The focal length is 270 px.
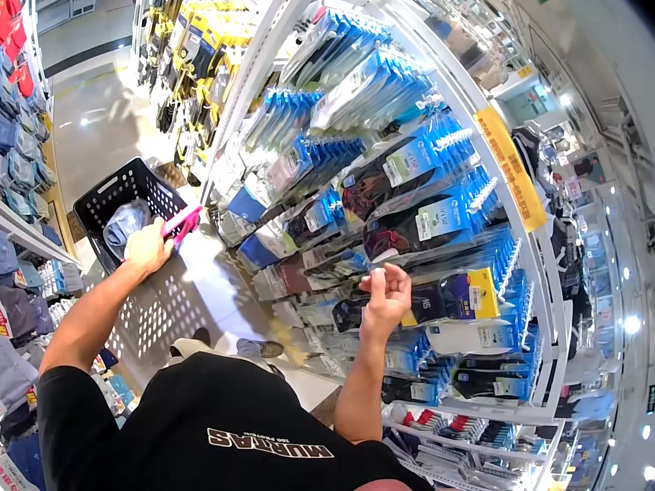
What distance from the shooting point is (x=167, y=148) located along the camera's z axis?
1.46m

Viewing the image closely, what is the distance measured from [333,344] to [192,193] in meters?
1.23

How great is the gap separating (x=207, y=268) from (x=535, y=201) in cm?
157.6

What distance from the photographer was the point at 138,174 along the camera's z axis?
3.167 feet

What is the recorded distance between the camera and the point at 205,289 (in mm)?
1403

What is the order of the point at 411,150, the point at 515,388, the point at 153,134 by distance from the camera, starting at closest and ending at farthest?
the point at 411,150
the point at 515,388
the point at 153,134

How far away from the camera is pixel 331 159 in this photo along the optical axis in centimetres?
65.0

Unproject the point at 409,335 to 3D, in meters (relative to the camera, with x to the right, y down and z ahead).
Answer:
(0.232, 0.247, 0.689)

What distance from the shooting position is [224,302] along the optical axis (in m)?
1.48

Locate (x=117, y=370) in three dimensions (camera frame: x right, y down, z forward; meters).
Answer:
(-1.128, 0.662, 0.980)

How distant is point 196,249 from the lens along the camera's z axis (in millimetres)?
1467

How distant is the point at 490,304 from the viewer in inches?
15.97

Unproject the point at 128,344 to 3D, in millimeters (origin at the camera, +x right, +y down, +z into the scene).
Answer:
(-1130, 547, 1122)

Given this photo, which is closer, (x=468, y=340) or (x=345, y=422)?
(x=345, y=422)

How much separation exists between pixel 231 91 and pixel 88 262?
134.4 centimetres

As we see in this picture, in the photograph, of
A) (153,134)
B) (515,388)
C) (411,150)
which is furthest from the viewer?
(153,134)

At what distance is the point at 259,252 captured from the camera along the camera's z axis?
36.52 inches

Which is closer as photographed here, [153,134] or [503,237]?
[503,237]

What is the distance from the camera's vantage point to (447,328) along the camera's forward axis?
539 mm

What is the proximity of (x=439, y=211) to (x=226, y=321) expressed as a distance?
4.667 feet

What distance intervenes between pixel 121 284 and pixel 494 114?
80.6 cm

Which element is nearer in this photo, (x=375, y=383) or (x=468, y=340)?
(x=375, y=383)

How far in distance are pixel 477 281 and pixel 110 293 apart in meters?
0.62
